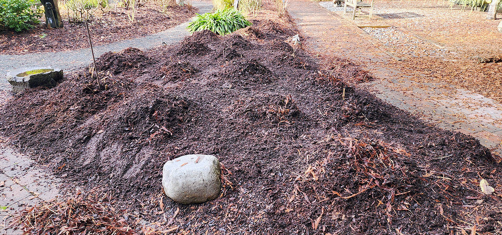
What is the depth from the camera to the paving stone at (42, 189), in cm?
257.2
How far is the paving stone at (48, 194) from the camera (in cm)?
249.2
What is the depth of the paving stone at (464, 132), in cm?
344.9
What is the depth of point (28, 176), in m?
2.705
